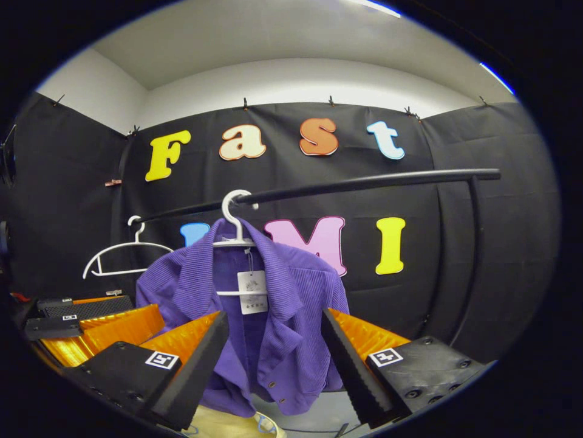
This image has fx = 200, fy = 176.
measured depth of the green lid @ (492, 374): can't see any green lid
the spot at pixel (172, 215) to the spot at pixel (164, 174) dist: 59.9cm
